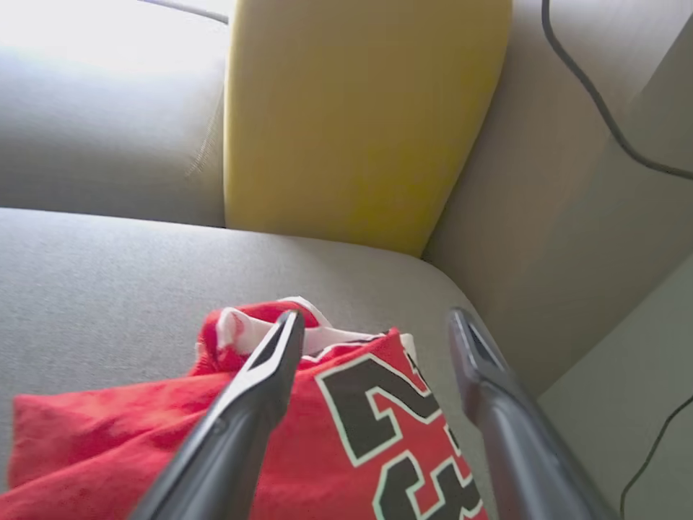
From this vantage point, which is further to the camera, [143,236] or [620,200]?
[143,236]

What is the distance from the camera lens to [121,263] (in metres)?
0.329

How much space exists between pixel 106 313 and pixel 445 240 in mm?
437

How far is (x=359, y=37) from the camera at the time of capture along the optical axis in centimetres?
37.0

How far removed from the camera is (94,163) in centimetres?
48.9

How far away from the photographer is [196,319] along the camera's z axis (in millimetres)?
290

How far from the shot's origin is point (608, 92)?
32.7cm

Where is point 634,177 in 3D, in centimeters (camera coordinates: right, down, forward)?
(24.8, -7.2, 29.3)

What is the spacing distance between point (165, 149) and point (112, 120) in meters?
0.102

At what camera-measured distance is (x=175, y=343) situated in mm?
265

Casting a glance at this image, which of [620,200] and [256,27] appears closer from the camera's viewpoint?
[620,200]

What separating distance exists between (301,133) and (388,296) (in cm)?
21.0

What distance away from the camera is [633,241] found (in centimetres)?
32.4

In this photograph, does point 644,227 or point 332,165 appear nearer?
point 644,227

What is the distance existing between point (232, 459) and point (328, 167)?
0.401 metres

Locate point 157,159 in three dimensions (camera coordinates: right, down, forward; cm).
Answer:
(-26.9, -14.2, 53.6)

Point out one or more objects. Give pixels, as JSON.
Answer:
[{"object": "garment", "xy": [368, 426]}]

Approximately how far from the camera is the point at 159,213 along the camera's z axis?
49.5 cm
